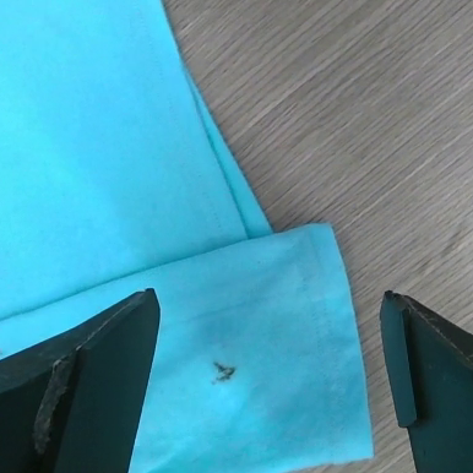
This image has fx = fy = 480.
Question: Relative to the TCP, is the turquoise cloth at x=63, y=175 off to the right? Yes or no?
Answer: no

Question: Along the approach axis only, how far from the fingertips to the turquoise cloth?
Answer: 3.9 in

